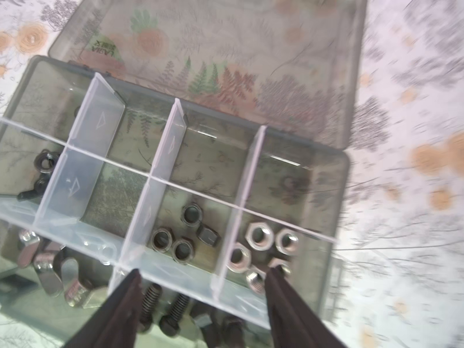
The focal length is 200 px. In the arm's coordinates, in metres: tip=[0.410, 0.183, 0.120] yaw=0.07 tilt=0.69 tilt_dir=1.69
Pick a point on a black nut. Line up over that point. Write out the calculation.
Black nut: at (207, 235)
Spot straight below the gripper: (206, 248)
Gap right in the image: about 0.001 m
Gap up in the image: about 0.014 m
Image right, in the arm's axes = (cos(yaw), sin(yaw)) = (cos(0.07), sin(0.07)) = (0.998, 0.070)
Image up, in the arm's axes = (-sin(yaw), cos(yaw)) = (-0.070, 0.998)
Move = gap right * image right + gap up * image up = 0.001 * (0.998, 0.070) + 0.014 * (-0.070, 0.998) = (0.000, 0.014) m
New position = tip + move = (0.410, 0.183) + (0.000, 0.014) = (0.410, 0.197) m
Length of the move = sqrt(0.000^2 + 0.014^2) = 0.014 m
Lined up already (within 0.02 m)? 0.014 < 0.02, so yes
